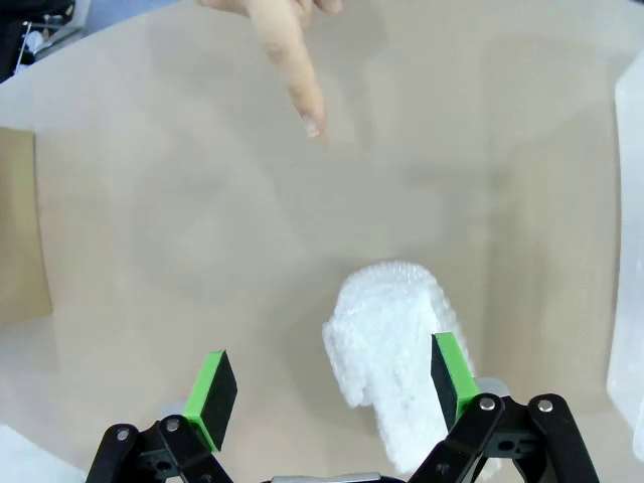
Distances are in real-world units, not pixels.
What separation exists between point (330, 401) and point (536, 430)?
0.24m

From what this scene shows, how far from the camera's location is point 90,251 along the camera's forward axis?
0.35 m

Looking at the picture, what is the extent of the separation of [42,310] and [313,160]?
375 mm

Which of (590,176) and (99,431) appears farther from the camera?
(99,431)

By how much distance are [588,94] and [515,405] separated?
29.5cm

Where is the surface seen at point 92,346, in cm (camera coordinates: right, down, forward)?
(-26.9, 11.5, 35.3)

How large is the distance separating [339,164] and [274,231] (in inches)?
3.06

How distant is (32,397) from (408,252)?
22.23 inches

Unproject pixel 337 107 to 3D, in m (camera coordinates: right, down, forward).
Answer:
(0.011, -0.116, 0.288)

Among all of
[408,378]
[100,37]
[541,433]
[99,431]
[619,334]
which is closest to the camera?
[541,433]

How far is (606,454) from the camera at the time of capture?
250mm

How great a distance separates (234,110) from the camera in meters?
0.30

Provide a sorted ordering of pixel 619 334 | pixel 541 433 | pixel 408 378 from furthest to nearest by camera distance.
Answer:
1. pixel 619 334
2. pixel 408 378
3. pixel 541 433

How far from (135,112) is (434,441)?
39.5 cm

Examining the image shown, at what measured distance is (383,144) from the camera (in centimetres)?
28.2

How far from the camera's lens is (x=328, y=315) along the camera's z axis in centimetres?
29.8

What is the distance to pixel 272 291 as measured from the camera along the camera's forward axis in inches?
12.07

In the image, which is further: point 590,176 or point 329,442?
point 329,442

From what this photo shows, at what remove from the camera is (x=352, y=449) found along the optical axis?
0.985 ft

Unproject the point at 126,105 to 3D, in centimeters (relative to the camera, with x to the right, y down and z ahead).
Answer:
(-21.0, -15.1, 32.8)

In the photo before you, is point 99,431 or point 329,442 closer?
point 329,442

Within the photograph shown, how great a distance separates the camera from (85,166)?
34.3cm

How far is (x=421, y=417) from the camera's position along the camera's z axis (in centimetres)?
20.9
